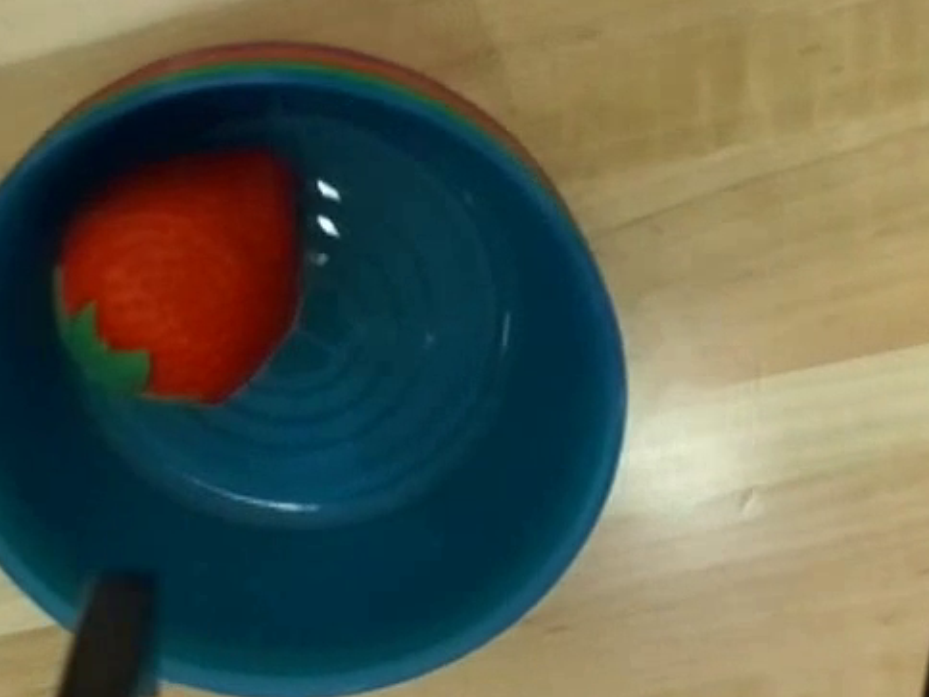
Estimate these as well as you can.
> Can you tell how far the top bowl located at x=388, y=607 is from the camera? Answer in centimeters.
around 28.6 centimeters
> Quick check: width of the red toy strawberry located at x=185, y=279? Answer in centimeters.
around 4.7 centimeters
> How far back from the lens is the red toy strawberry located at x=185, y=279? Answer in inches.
around 9.8 inches
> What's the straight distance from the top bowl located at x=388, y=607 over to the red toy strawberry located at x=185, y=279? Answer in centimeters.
around 8.2 centimeters
